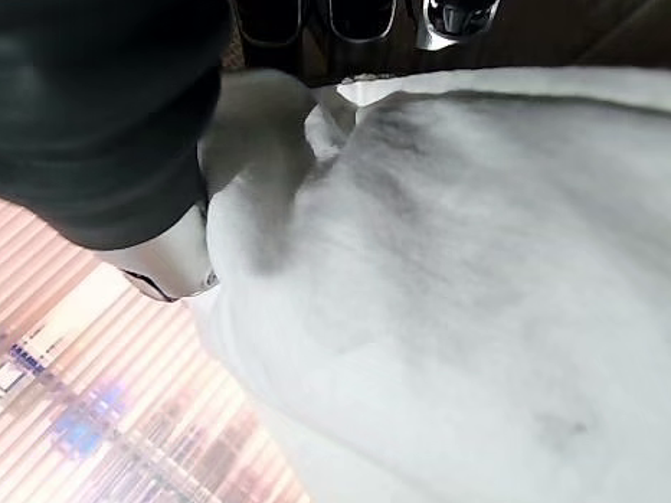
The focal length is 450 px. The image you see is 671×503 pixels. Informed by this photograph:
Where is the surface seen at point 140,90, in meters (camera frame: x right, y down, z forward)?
(-0.028, -0.023, 0.063)

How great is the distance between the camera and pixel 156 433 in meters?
0.771

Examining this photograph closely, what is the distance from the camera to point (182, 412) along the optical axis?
0.800 meters

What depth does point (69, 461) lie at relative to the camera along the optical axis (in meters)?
0.697

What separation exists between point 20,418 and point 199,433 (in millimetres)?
290

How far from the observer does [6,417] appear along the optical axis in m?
0.669

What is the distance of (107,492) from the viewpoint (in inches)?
28.05

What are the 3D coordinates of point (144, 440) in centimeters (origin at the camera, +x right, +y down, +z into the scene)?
(-33.0, 32.7, 76.0)

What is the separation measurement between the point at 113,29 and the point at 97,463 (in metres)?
0.842

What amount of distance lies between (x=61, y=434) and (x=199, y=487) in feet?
0.824

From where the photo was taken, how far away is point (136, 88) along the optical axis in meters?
0.062

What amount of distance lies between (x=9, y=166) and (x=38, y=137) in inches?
0.54

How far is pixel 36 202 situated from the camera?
2.83 inches

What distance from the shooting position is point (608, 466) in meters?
0.089

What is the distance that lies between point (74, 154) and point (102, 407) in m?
0.811

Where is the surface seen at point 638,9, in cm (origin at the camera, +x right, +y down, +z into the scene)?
(7.9, -6.4, 12.8)

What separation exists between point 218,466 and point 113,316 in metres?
0.331

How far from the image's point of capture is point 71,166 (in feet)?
0.221
